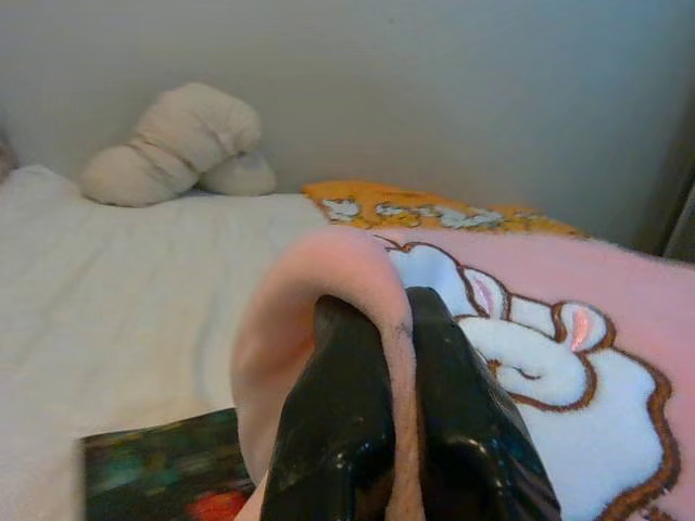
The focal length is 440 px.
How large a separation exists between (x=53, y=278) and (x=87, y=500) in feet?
1.386

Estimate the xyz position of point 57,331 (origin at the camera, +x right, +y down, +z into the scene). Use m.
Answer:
(-0.359, 0.081, 0.531)

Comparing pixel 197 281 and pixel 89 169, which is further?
pixel 89 169

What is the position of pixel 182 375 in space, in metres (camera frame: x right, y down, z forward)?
(-0.188, 0.122, 0.487)

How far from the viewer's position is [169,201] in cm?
101.9

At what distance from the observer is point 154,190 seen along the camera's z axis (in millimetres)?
1003

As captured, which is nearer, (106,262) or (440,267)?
(440,267)

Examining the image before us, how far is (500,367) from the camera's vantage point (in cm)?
10.3

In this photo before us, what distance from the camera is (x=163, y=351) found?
1.710ft

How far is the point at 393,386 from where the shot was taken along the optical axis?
0.209ft

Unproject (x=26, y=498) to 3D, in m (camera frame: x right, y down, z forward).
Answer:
(-0.249, 0.178, 0.337)

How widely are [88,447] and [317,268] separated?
399 millimetres

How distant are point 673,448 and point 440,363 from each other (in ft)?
0.213

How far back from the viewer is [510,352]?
10.8 cm

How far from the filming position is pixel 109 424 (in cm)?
40.7

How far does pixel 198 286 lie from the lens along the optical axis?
678 mm

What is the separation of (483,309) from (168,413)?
1.313 feet

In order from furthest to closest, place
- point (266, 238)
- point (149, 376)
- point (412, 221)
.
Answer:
point (412, 221), point (266, 238), point (149, 376)

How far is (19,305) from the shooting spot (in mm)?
572

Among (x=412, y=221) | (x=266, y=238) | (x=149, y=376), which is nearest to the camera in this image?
(x=149, y=376)

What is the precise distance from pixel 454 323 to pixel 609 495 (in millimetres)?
46

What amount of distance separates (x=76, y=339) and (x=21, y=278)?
20.0 centimetres

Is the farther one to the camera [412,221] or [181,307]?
[412,221]
